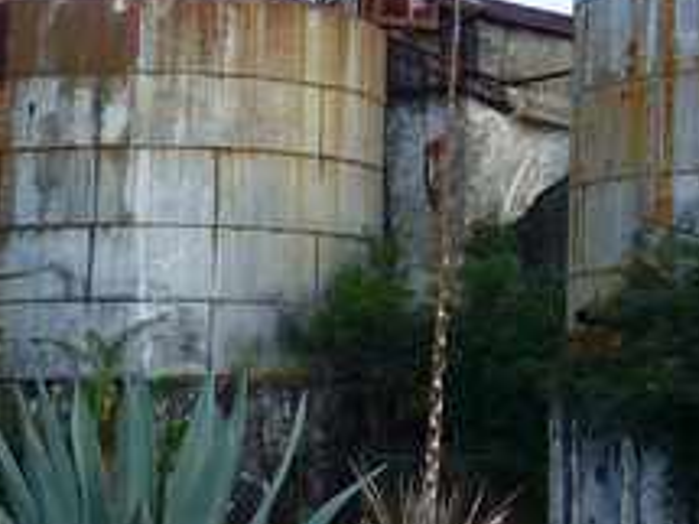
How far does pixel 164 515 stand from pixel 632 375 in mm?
12937

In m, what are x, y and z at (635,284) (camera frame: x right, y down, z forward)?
(2.37, 0.20, 20.84)

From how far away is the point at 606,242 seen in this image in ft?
72.4

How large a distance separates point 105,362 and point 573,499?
669 cm

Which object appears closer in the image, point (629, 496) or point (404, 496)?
point (404, 496)

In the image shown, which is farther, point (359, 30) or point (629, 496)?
point (359, 30)

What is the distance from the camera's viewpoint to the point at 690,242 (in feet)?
67.8

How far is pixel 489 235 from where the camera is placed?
95.8 ft

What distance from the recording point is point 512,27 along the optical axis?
35.2 metres

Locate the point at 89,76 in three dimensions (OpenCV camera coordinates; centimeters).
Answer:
(-280, -204, 2831)

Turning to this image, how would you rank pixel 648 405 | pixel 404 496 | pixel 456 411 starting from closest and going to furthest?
pixel 404 496, pixel 648 405, pixel 456 411

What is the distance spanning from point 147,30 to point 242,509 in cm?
531

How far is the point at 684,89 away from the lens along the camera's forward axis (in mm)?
21616

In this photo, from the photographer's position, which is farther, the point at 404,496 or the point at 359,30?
the point at 359,30

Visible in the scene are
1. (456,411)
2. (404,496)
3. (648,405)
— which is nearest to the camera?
(404,496)

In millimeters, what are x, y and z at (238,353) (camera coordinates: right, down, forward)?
(-1173, 992, 28028)

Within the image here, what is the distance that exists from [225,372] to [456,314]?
8.33 feet

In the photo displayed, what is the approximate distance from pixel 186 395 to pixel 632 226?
7596 mm

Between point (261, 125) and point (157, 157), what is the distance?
1.20m

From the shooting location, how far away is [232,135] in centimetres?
2811

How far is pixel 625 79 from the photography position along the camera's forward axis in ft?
72.8

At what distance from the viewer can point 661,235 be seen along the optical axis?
21282 millimetres

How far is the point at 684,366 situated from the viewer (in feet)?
65.5
